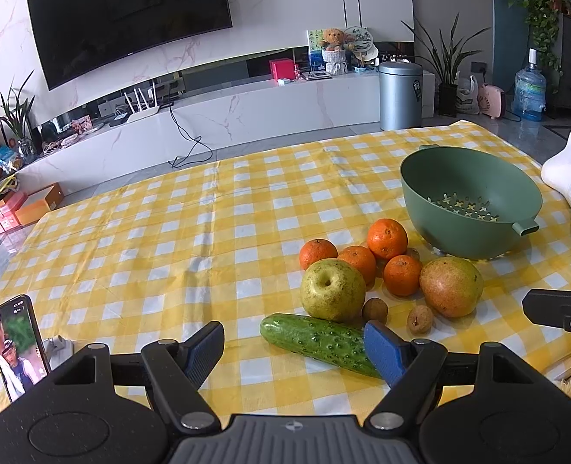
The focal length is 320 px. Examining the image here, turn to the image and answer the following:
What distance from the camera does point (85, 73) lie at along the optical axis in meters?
1.51

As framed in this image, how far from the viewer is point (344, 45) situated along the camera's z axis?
172.6cm

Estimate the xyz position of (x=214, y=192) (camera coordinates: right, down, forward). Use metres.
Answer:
(-0.129, -0.073, 0.571)

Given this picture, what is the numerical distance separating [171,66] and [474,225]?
6.398ft

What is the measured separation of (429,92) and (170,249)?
1917mm

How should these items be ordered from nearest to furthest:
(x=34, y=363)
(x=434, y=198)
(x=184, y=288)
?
(x=34, y=363) → (x=184, y=288) → (x=434, y=198)

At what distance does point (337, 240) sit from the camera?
1.378 feet

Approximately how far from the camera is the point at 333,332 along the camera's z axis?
26.6 centimetres

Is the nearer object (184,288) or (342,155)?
(184,288)

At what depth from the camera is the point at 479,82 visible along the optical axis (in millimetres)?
1901

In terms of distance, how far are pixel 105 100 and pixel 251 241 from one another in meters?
1.92

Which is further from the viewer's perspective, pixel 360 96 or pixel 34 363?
pixel 360 96

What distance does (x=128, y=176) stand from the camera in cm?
175.8

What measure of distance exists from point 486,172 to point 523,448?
1.562ft

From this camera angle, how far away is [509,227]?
27.9 centimetres

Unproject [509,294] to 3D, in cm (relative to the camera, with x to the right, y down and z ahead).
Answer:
(26.0, 6.9, 30.2)

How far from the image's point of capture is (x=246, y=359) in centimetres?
29.7

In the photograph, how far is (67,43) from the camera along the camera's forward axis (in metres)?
1.35

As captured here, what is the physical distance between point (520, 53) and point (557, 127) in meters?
0.69

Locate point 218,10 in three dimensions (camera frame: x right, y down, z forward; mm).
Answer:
(-385, -1257, 1471)

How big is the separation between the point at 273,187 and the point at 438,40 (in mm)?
2081

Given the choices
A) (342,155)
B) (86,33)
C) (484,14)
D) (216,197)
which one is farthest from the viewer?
(484,14)

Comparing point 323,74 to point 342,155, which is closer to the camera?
point 342,155
